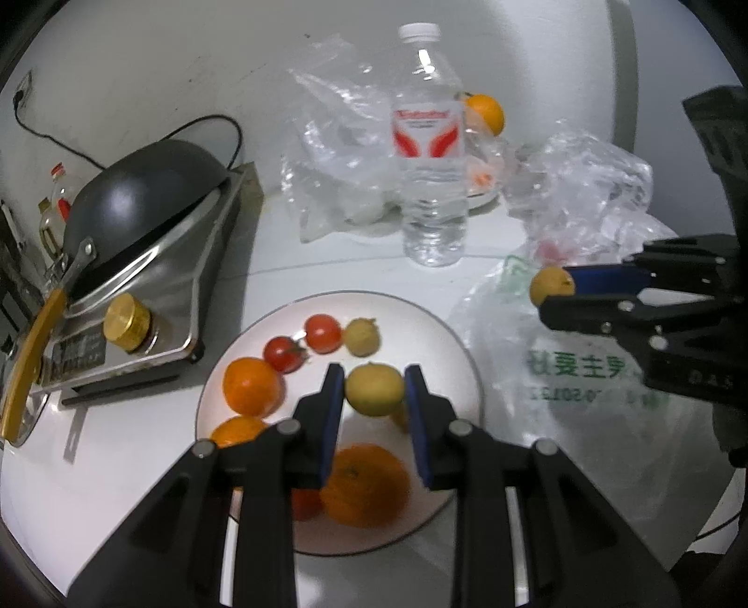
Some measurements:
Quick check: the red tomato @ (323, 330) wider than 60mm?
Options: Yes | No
No
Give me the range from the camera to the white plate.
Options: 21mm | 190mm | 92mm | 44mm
190mm
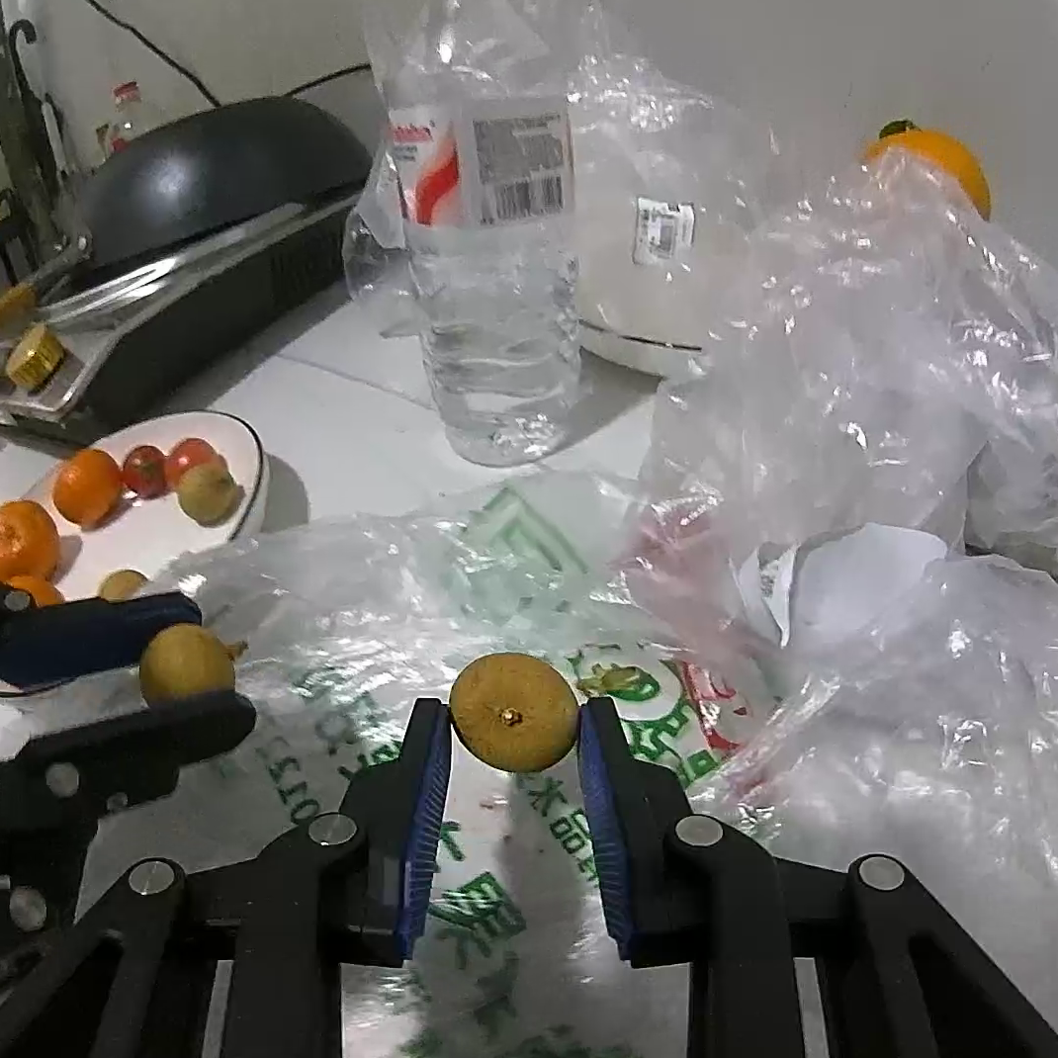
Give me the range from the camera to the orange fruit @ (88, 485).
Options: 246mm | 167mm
246mm
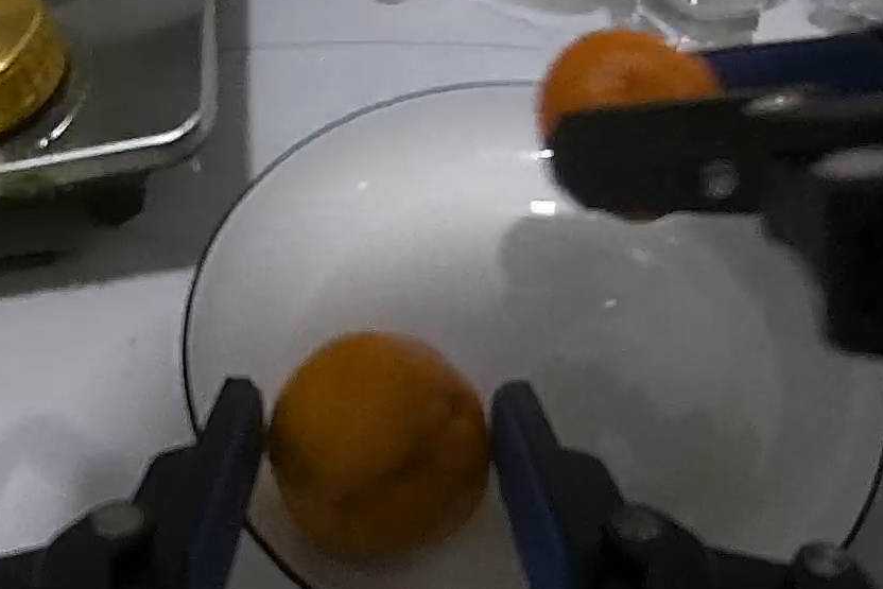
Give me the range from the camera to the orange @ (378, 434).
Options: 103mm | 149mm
103mm
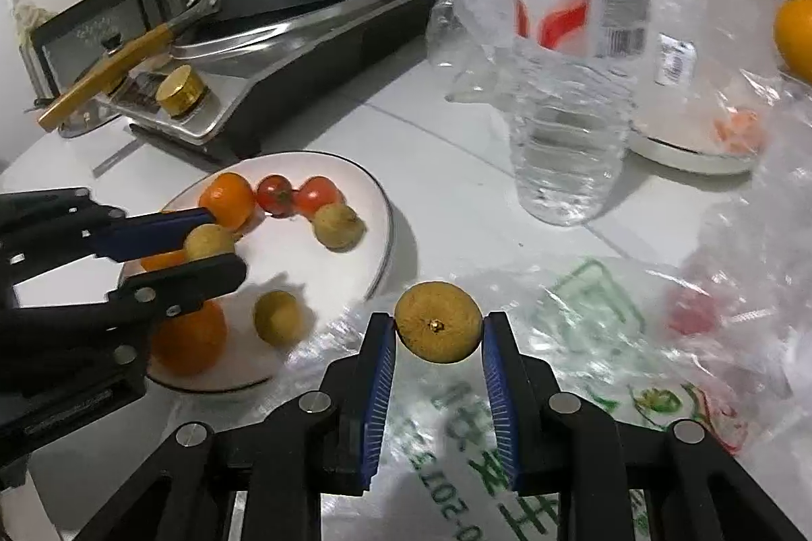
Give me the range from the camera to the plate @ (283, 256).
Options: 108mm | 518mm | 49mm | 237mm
237mm
